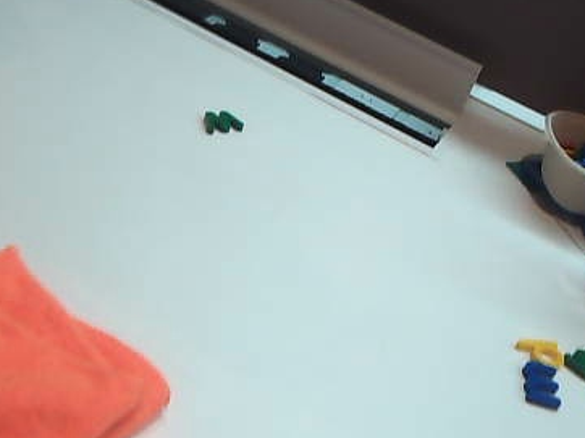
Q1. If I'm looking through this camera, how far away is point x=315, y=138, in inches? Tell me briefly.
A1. The depth is 25.2 inches.

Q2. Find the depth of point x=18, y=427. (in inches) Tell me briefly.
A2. About 13.0 inches from the camera.

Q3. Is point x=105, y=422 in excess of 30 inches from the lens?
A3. No.

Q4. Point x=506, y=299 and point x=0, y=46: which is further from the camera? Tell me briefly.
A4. Point x=0, y=46, by depth.

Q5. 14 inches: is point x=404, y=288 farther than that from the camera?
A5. Yes.

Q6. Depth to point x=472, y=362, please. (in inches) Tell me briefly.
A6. It's roughly 18.8 inches from the lens.

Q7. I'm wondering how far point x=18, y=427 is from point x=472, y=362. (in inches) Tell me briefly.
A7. 11.0 inches

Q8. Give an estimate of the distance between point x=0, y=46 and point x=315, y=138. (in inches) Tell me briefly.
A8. About 10.4 inches apart.

